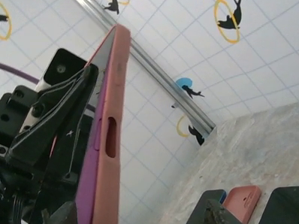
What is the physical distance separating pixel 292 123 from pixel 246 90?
0.580 feet

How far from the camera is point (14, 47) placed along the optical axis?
0.787 meters

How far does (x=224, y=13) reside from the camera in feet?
2.084

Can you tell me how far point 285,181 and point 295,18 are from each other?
0.294 metres

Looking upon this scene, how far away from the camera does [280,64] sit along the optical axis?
64.3 cm

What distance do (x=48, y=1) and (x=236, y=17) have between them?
0.545m

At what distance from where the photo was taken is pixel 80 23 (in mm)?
879

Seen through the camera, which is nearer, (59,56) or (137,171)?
(59,56)

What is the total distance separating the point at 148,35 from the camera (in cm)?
84.9

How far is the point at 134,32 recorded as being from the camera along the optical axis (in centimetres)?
88.0

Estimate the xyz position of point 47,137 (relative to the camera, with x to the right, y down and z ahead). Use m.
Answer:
(-0.069, 0.017, 0.196)

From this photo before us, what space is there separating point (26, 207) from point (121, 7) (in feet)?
2.258

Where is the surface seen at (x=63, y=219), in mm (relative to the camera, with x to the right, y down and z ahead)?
(-23, 29, 78)

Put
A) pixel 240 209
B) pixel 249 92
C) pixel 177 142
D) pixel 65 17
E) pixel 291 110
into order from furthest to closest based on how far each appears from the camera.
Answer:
pixel 177 142, pixel 65 17, pixel 249 92, pixel 291 110, pixel 240 209

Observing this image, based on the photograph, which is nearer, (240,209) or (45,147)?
(45,147)

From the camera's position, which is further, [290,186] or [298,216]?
[290,186]

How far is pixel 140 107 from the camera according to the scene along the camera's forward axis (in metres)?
0.907

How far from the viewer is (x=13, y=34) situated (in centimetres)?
79.2

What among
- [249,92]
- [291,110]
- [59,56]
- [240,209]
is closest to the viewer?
[59,56]

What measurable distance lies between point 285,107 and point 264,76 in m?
0.085

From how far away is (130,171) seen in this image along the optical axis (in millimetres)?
855

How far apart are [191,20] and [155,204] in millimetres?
521

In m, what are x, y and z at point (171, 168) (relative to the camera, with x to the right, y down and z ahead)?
(0.067, 0.171, 0.909)
